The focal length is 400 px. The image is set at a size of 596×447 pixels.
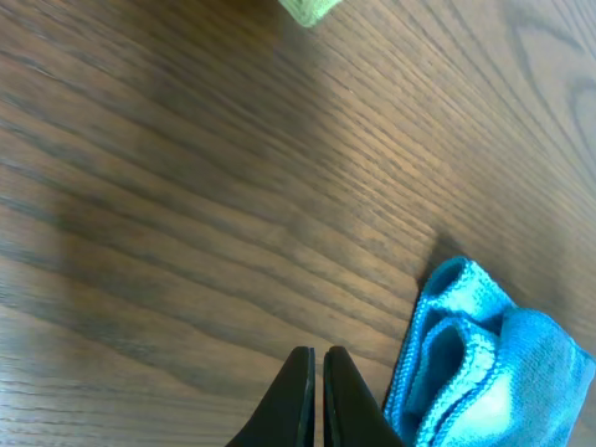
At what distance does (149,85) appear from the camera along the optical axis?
0.14 m

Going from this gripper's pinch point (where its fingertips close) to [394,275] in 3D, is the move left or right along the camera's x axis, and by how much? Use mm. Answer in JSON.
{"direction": "right", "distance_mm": 45}

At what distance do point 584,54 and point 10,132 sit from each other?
0.37 meters

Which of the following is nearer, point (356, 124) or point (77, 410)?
point (77, 410)

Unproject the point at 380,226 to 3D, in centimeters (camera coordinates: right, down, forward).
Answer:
(4.0, 0.2, 19.5)

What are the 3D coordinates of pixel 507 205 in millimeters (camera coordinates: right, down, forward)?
(135, -12, 254)

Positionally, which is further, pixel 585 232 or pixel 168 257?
pixel 585 232

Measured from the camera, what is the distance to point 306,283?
0.569ft

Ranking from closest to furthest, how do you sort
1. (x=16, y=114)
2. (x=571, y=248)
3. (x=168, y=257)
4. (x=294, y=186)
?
(x=16, y=114) < (x=168, y=257) < (x=294, y=186) < (x=571, y=248)

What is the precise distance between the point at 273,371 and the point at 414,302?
8.6cm

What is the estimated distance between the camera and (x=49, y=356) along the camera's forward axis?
0.12 metres

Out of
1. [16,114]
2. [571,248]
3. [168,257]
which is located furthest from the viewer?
[571,248]

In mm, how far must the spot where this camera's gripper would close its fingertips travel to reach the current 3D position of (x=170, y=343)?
69

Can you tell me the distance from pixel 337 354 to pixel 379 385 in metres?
0.13

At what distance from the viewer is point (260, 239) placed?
0.16 m

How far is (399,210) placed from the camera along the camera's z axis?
0.661 feet

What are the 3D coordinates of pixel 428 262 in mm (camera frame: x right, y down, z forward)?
(71, 21, 216)

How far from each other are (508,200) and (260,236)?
0.588ft

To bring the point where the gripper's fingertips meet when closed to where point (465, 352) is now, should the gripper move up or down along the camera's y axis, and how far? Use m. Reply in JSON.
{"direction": "down", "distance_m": 0.024}

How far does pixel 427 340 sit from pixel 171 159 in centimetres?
14.4

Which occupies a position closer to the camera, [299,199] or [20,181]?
[20,181]

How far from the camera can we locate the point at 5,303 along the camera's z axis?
0.12 m

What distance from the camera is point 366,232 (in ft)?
0.63

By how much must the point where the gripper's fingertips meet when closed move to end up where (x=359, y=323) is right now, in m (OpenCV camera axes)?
(0.026, 0.014, 0.096)

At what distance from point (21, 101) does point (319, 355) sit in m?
0.14

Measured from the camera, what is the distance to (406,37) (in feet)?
0.65

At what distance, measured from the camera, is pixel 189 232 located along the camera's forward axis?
0.15 meters
